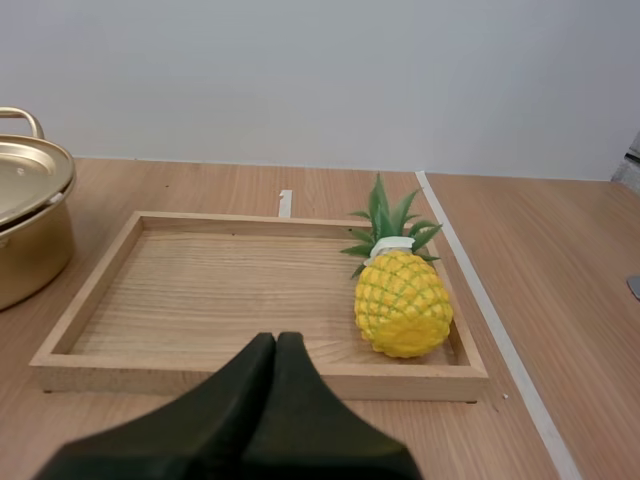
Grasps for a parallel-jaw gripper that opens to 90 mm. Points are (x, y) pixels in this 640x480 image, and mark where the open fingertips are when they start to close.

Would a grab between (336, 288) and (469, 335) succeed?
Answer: Yes

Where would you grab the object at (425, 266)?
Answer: [[326, 292], [452, 292]]

